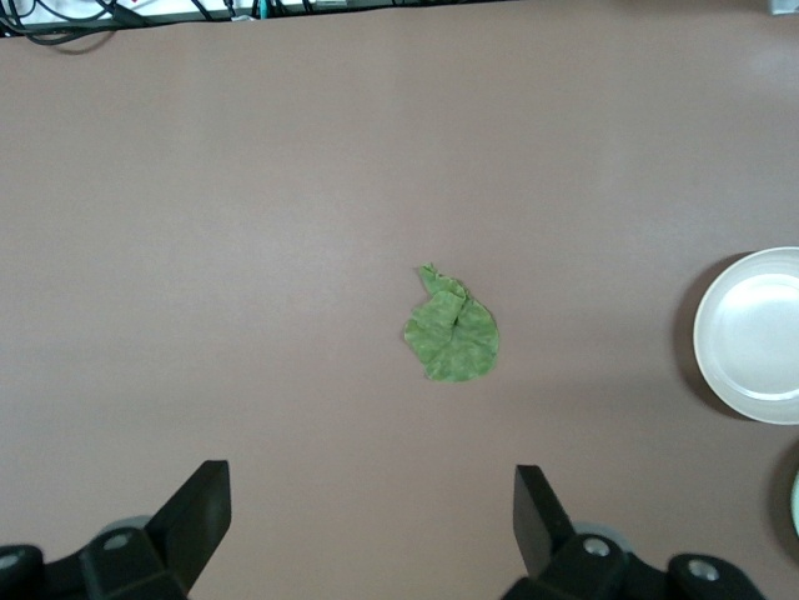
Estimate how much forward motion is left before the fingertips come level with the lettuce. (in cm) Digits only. 42.0
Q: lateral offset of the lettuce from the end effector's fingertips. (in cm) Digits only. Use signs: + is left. -6.9
